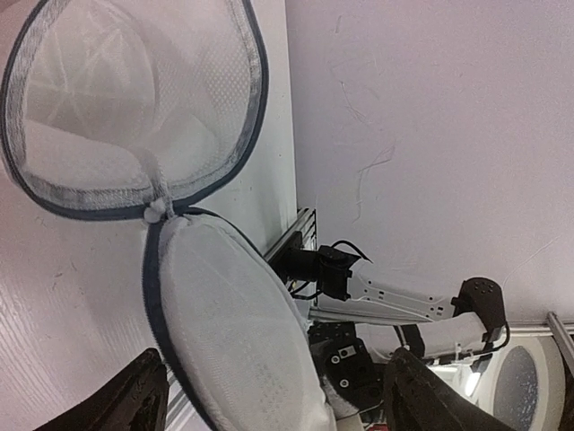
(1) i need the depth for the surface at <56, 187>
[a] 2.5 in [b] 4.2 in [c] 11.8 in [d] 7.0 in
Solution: d
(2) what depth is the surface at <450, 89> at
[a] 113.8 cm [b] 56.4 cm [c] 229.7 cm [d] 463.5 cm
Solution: b
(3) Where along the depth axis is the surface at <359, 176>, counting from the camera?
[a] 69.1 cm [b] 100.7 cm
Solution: a
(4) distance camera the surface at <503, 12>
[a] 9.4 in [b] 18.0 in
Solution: b
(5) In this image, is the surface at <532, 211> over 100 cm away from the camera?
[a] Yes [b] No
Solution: b
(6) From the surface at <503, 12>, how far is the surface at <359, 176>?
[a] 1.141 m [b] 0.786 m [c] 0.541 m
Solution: c
